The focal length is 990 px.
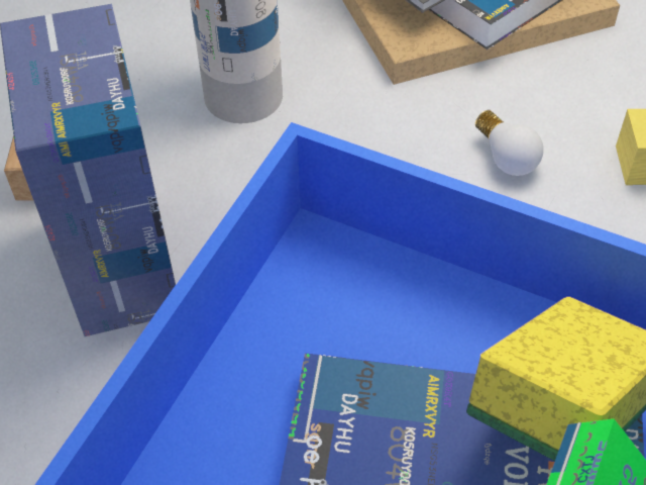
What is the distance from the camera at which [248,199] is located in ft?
1.958

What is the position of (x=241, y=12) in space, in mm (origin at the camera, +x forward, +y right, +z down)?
(661, -54, -153)

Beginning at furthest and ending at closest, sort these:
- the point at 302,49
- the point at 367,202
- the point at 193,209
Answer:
the point at 302,49 > the point at 193,209 > the point at 367,202

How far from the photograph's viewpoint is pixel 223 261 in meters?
0.588

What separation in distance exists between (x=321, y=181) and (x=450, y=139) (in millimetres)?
127

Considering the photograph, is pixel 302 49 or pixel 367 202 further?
pixel 302 49

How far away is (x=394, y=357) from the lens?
611mm

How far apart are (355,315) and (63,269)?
0.597 feet

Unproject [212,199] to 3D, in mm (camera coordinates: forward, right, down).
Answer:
(696, -77, -30)

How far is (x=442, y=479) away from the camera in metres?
0.541

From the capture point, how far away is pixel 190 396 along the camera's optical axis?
0.596 m

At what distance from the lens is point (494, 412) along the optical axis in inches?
20.15

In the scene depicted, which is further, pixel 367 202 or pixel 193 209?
pixel 193 209

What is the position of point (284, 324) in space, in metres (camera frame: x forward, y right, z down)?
(0.627, -0.024, 0.052)

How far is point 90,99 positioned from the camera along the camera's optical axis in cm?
51.5

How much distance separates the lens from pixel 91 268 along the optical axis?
57.7 centimetres

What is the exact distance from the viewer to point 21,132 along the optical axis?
1.643 feet

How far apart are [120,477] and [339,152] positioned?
234mm

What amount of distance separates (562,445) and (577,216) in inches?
9.69

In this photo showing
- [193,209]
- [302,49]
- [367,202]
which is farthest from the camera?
[302,49]

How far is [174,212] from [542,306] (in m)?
0.258

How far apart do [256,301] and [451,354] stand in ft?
0.422
